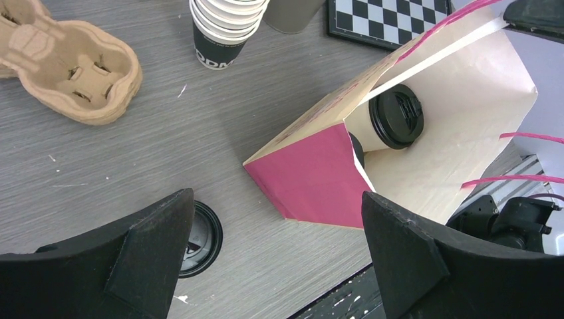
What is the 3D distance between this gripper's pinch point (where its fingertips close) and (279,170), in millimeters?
185

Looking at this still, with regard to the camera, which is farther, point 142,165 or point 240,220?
point 240,220

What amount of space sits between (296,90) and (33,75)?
1.152 feet

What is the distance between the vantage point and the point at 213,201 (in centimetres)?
41.8

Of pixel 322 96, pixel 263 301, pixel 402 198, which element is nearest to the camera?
pixel 402 198

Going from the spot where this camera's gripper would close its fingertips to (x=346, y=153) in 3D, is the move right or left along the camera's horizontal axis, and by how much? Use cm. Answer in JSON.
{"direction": "right", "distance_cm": 4.9}

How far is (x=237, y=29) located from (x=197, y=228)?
24.7cm

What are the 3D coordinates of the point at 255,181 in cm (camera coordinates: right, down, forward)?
(-4.0, 3.1, 43.9)

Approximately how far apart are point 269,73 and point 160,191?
25.5 cm

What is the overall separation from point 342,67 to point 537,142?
1.750 feet

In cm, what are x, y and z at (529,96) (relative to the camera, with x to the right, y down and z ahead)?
(24.4, -6.4, 28.0)

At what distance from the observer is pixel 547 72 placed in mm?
606

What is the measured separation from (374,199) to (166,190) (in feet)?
1.105

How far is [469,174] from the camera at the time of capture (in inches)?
9.61

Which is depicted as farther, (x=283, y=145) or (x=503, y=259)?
(x=283, y=145)

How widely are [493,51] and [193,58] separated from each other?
1.269ft

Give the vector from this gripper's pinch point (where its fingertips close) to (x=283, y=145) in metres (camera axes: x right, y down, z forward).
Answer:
(0.004, -0.034, 0.147)

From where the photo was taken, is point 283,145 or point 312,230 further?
point 312,230

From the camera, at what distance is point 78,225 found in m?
0.357

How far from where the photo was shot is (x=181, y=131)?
0.419 meters

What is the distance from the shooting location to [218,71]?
45.4 cm

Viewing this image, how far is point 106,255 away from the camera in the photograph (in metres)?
0.075

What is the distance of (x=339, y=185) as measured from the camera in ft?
0.817

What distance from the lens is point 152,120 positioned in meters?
0.408

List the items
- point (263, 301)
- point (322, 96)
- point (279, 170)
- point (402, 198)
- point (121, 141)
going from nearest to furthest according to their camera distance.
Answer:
point (402, 198)
point (279, 170)
point (121, 141)
point (263, 301)
point (322, 96)

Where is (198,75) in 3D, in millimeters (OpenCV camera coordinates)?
(-128, -132, 441)

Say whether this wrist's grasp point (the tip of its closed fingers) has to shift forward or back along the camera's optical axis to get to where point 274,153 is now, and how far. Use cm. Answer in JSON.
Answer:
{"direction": "forward", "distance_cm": 16.3}
